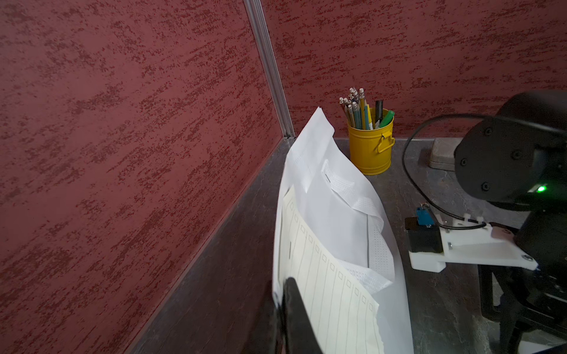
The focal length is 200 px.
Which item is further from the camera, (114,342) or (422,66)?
(422,66)

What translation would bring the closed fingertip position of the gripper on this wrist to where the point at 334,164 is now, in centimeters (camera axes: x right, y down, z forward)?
(5.7, -6.2, 11.9)

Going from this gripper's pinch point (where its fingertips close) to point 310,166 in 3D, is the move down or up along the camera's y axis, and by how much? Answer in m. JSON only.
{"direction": "up", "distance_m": 0.058}

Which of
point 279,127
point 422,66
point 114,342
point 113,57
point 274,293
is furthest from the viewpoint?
point 279,127

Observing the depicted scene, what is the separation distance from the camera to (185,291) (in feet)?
1.28

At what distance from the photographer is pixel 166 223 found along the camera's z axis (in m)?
0.40

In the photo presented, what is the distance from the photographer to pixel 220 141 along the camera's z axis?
0.50 meters

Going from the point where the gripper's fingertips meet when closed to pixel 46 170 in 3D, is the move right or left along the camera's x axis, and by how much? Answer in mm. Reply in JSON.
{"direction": "left", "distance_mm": 301}

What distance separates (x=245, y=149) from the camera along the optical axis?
580 mm

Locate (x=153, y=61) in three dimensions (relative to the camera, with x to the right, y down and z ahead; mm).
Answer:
(-225, -189, 351)

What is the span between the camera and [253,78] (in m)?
0.59

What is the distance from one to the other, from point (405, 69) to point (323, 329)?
0.59 m

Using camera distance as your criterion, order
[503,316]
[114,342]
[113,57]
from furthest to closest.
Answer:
1. [114,342]
2. [113,57]
3. [503,316]

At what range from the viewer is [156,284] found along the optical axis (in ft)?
1.30

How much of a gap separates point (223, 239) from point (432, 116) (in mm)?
623

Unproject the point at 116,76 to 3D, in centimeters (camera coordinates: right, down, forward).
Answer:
(-25.4, -14.4, 30.6)

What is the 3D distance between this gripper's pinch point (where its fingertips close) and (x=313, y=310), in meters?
0.03

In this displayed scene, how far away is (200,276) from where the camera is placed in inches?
15.98

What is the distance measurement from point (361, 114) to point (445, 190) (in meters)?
0.22

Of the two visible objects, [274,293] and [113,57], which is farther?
[113,57]

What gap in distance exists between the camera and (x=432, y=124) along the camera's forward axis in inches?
21.83

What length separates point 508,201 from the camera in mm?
136

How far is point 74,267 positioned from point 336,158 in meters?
0.39

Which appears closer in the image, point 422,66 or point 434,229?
point 434,229

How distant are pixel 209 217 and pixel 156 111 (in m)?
0.25

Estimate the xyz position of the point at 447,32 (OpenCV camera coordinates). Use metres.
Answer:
(0.358, -0.291, 0.429)

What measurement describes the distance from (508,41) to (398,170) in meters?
0.31
